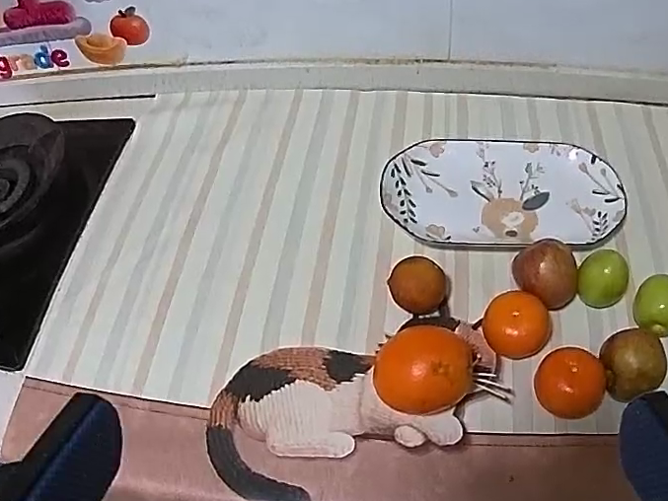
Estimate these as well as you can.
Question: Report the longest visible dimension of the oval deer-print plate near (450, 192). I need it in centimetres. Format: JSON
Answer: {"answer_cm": 27.5}

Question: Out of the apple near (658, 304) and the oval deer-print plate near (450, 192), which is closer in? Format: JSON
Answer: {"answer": "apple"}

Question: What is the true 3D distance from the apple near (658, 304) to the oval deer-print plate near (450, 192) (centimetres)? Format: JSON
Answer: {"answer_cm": 26.2}

